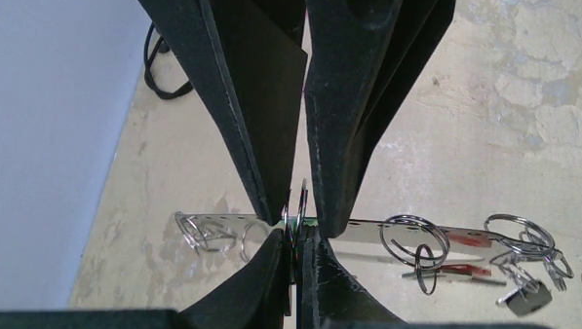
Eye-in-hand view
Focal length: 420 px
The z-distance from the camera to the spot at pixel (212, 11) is 83 mm.
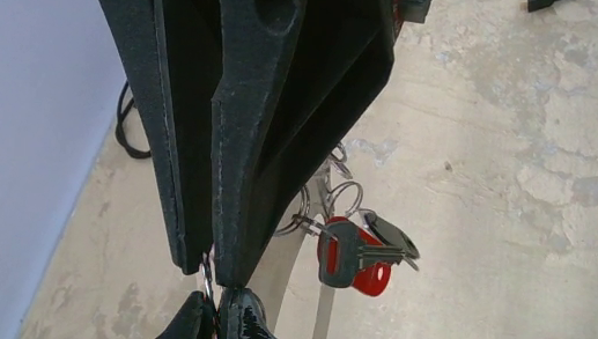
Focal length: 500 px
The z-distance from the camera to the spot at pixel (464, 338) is 352 mm.
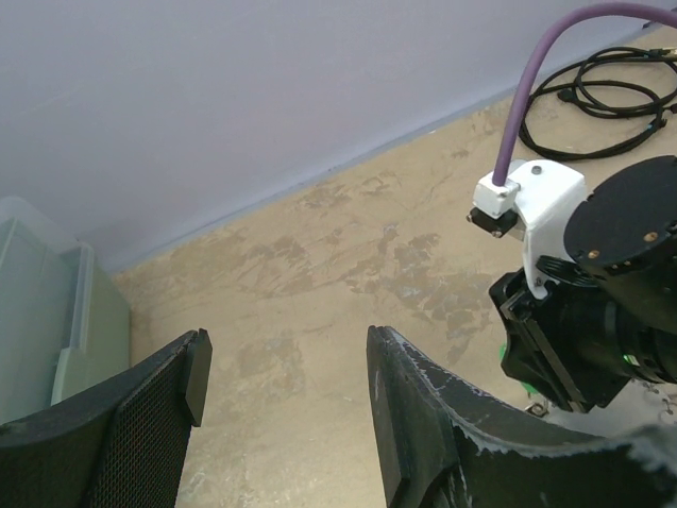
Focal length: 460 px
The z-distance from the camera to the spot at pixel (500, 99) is 703 mm.
